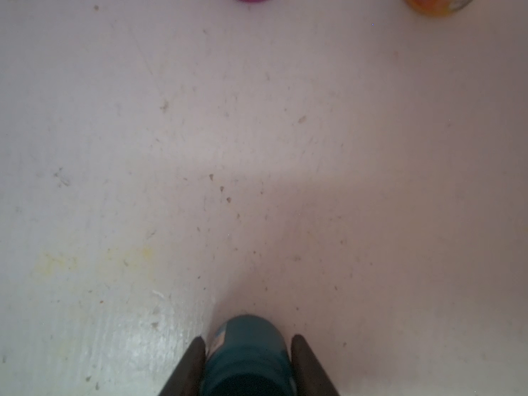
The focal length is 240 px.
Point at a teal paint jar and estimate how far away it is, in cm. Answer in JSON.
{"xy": [246, 343], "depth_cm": 8.0}
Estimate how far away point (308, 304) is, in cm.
10.0
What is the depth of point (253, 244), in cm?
9.8
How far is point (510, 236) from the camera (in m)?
0.096
